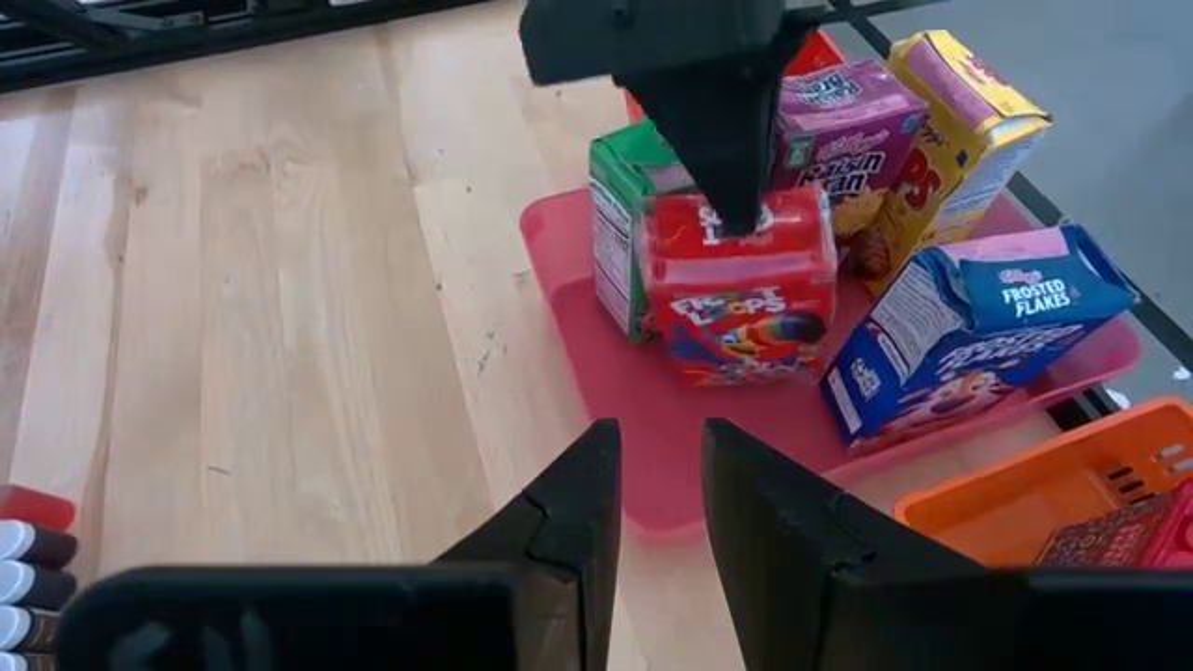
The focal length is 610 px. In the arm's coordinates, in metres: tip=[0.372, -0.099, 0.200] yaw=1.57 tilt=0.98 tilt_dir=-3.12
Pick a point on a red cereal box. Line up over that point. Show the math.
Red cereal box: pixel (739, 282)
Going straight down, the gripper lands at: (635, 636)
Gap right in the picture: about 0.038 m
Gap up in the picture: about 0.099 m
Picture right, in the arm's axes = (cos(yaw), sin(yaw)) = (cos(1.57), sin(1.57)) = (0.001, 1.000)
Picture up, in the arm's axes = (-sin(yaw), cos(yaw)) = (-1.000, 0.001)
Move = gap right * picture right + gap up * picture up = 0.038 * (0.001, 1.000) + 0.099 * (-1.000, 0.001) = (-0.099, 0.038) m
Target = tip + move = (0.372, -0.099) + (-0.099, 0.038) = (0.273, -0.061) m
Distance to move = sqrt((-0.099)^2 + 0.038^2) = 0.106 m
Already lined up (within 0.02 m)? 0.106 >= 0.02, so no
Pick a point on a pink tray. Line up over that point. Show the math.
Pink tray: pixel (657, 440)
Going straight down, the gripper lands at: (635, 636)
Gap right in the picture: about 0.013 m
Gap up in the picture: about 0.094 m
Picture right, in the arm's axes = (cos(yaw), sin(yaw)) = (cos(1.57), sin(1.57)) = (0.001, 1.000)
Picture up, in the arm's axes = (-sin(yaw), cos(yaw)) = (-1.000, 0.001)
Move = gap right * picture right + gap up * picture up = 0.013 * (0.001, 1.000) + 0.094 * (-1.000, 0.001) = (-0.094, 0.013) m
Target = tip + move = (0.372, -0.099) + (-0.094, 0.013) = (0.278, -0.086) m
Distance to move = sqrt((-0.094)^2 + 0.013^2) = 0.095 m
Already lined up (within 0.02 m)? 0.095 >= 0.02, so no
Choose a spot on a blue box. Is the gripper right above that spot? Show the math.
Blue box: pixel (968, 336)
Going straight down, the gripper lands at: (635, 636)
Gap right in the picture: about 0.119 m
Gap up in the picture: about 0.078 m
Picture right, in the arm's axes = (cos(yaw), sin(yaw)) = (cos(1.57), sin(1.57)) = (0.001, 1.000)
Picture up, in the arm's axes = (-sin(yaw), cos(yaw)) = (-1.000, 0.001)
Move = gap right * picture right + gap up * picture up = 0.119 * (0.001, 1.000) + 0.078 * (-1.000, 0.001) = (-0.078, 0.119) m
Target = tip + move = (0.372, -0.099) + (-0.078, 0.119) = (0.294, 0.020) m
Distance to move = sqrt((-0.078)^2 + 0.119^2) = 0.142 m
Lined up (within 0.02 m)? 0.142 >= 0.02, so no
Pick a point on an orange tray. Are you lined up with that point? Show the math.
Orange tray: pixel (1042, 502)
Going straight down, the gripper lands at: (635, 636)
Gap right in the picture: about 0.202 m
Gap up in the picture: about 0.059 m
Picture right, in the arm's axes = (cos(yaw), sin(yaw)) = (cos(1.57), sin(1.57)) = (0.001, 1.000)
Picture up, in the arm's axes = (-sin(yaw), cos(yaw)) = (-1.000, 0.001)
Move = gap right * picture right + gap up * picture up = 0.202 * (0.001, 1.000) + 0.059 * (-1.000, 0.001) = (-0.059, 0.202) m
Target = tip + move = (0.372, -0.099) + (-0.059, 0.202) = (0.313, 0.103) m
Distance to move = sqrt((-0.059)^2 + 0.202^2) = 0.210 m
Lined up (within 0.02 m)? 0.210 >= 0.02, so no
